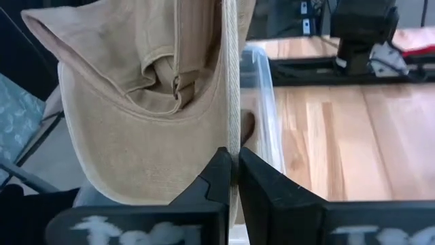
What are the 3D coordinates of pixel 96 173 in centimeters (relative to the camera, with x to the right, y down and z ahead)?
(-9.6, 4.1, 17.6)

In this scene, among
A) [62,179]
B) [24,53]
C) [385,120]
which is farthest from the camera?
[24,53]

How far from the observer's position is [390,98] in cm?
39.2

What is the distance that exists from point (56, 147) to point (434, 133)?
225.3cm

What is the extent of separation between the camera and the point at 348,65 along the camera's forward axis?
1.345 feet

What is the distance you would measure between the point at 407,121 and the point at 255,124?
0.25 meters

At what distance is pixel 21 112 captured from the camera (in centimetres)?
190.3

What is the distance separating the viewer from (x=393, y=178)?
0.30 m

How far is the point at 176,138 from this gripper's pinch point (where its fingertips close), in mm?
78

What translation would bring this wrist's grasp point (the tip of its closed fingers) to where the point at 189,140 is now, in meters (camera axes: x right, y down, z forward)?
(-0.031, -0.004, 0.061)

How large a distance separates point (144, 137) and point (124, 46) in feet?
0.26

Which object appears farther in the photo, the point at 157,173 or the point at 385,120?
the point at 385,120

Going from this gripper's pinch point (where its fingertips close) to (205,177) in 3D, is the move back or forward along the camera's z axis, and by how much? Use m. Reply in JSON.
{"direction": "back", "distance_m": 0.035}

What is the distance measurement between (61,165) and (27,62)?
3.916 feet

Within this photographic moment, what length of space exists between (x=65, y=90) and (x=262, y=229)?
0.587 ft

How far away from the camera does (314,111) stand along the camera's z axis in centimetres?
40.9

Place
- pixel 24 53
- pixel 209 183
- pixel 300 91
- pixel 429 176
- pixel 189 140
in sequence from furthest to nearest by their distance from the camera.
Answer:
pixel 24 53 → pixel 300 91 → pixel 429 176 → pixel 189 140 → pixel 209 183

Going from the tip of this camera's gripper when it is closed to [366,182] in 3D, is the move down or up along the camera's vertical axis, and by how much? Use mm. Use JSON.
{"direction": "down", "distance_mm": 66}

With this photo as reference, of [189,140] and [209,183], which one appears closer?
[209,183]

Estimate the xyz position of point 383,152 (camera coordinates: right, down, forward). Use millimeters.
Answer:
(252, 46, 329)

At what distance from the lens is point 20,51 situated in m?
2.06

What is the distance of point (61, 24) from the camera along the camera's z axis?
168 mm

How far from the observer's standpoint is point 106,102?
18.1cm

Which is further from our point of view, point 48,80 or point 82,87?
point 48,80

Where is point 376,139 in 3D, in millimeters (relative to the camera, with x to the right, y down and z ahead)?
(253, 28, 345)

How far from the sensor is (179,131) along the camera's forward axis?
0.17 m

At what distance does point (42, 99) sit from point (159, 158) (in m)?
2.69
